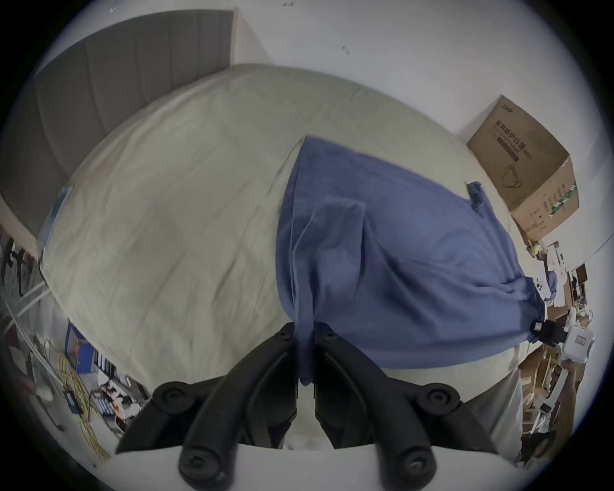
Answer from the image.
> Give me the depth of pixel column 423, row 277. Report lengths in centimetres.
17.9 centimetres.
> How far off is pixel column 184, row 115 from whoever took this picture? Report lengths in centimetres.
Pixel column 184, row 115 sits about 26.1 centimetres away.
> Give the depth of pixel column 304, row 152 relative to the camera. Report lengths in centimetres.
24.9 centimetres from the camera.
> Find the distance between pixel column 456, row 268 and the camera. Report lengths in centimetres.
It's roughly 19.9 centimetres from the lens.
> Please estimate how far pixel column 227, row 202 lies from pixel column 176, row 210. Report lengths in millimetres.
Somewhere around 62 millimetres.
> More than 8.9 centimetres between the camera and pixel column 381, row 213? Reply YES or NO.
YES
